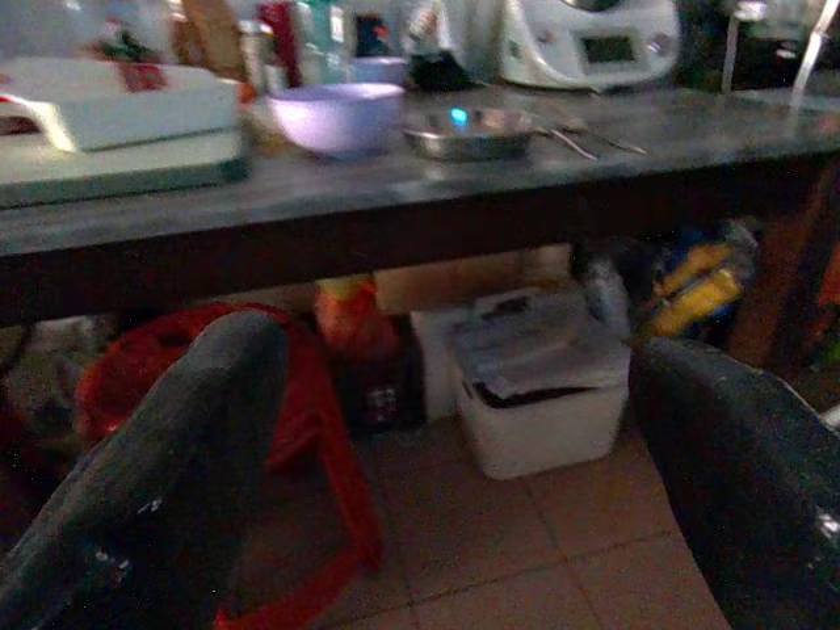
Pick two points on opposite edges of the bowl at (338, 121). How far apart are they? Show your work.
Physical size ~ 12.9 cm
Endpoints: (280, 125), (400, 117)
Size in pixels = sqrt((400 - 280)**2 + (125 - 117)**2) = 120 px
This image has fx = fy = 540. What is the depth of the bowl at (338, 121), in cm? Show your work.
Distance = focal length * physical size / size in pixels = 540 * 12.9 / 120 = 58.0 cm
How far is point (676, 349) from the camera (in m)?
0.094
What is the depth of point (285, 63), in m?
0.936
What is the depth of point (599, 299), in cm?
117.2
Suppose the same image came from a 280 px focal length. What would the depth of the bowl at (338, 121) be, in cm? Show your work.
Distance = focal length * physical size / size in pixels = 280 * 12.9 / 120 = 30.1 cm
